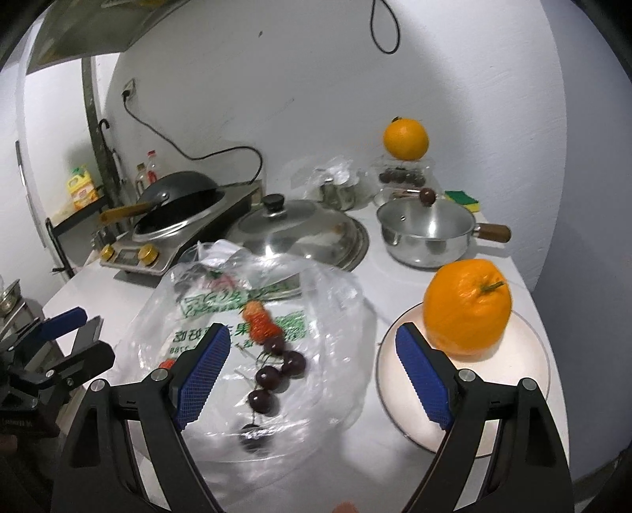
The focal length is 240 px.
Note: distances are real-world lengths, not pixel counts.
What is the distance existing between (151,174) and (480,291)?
96.8 cm

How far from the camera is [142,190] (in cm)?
78.0

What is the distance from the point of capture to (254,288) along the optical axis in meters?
0.33

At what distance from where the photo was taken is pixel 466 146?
0.48 meters

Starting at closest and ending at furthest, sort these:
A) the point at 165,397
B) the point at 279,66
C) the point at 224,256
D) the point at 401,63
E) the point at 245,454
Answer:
1. the point at 165,397
2. the point at 245,454
3. the point at 224,256
4. the point at 401,63
5. the point at 279,66

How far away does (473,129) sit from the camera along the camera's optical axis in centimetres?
44.8

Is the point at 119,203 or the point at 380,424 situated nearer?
the point at 380,424

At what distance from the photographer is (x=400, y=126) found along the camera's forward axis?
1.323ft

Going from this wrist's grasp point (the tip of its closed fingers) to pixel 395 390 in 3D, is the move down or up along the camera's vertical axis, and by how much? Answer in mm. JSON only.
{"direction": "down", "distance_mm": 84}

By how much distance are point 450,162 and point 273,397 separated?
631 millimetres

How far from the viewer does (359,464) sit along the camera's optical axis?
5.75 inches

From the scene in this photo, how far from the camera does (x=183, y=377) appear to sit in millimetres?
70

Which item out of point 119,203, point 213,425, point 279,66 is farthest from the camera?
point 119,203

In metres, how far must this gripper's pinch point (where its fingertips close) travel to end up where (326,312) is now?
0.10

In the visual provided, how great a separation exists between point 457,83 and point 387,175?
1.067 feet

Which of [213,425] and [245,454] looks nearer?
[245,454]

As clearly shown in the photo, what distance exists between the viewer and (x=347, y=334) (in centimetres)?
21.0

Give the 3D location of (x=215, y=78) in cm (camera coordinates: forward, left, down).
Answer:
(55.9, 30.1, -56.1)

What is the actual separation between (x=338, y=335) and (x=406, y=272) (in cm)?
19.4

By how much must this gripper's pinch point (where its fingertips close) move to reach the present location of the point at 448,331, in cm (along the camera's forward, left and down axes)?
(4.9, -11.4, 2.6)

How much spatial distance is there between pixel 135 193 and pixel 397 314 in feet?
4.02

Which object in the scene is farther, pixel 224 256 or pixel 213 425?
pixel 224 256

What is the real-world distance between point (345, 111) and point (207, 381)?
63.6cm

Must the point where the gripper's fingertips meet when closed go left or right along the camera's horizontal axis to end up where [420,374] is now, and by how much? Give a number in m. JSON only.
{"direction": "right", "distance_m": 0.042}

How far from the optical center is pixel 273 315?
0.32 metres

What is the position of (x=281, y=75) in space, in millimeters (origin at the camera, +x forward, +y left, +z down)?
(519, 85, -497)

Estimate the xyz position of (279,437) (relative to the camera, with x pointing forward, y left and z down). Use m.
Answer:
(0.178, 0.030, 0.164)
